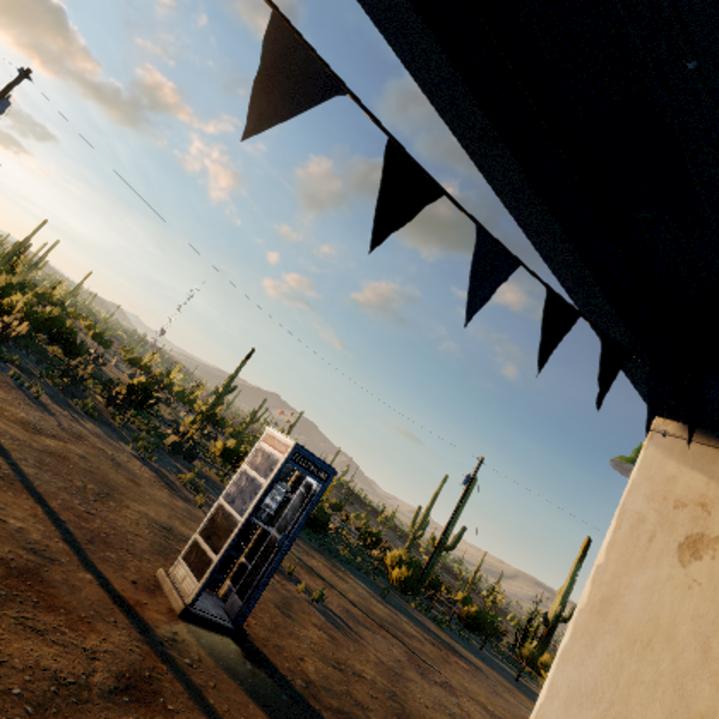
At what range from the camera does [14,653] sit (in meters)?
5.07

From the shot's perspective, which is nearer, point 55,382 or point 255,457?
point 255,457

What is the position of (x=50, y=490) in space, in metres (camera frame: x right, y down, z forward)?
(-4.92, 2.00, 9.43)

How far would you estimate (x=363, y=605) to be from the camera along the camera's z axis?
1910 centimetres

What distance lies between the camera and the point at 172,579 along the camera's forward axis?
8789mm

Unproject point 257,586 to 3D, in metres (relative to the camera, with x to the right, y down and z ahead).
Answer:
(-1.49, 3.31, 8.82)

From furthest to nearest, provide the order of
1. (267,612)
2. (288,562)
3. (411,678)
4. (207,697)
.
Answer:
(288,562) → (411,678) → (267,612) → (207,697)

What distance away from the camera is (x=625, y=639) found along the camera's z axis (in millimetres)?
3180

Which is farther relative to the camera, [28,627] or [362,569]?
[362,569]

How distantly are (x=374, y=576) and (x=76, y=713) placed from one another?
2565cm

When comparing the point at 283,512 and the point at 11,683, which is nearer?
the point at 11,683

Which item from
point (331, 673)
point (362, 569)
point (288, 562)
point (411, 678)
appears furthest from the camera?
point (362, 569)

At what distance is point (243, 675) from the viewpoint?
771cm

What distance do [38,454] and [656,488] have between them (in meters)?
10.9

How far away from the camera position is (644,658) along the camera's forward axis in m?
3.08

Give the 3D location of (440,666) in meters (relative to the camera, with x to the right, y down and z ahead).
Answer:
(2.52, 9.02, 17.64)

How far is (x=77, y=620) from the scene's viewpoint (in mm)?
6291

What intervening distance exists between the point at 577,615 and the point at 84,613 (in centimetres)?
541

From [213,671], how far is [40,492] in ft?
13.3

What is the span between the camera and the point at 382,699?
1063 cm

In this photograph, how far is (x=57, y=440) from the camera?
1302 centimetres

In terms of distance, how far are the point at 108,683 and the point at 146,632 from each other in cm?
147

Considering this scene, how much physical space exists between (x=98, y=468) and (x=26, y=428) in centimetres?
179
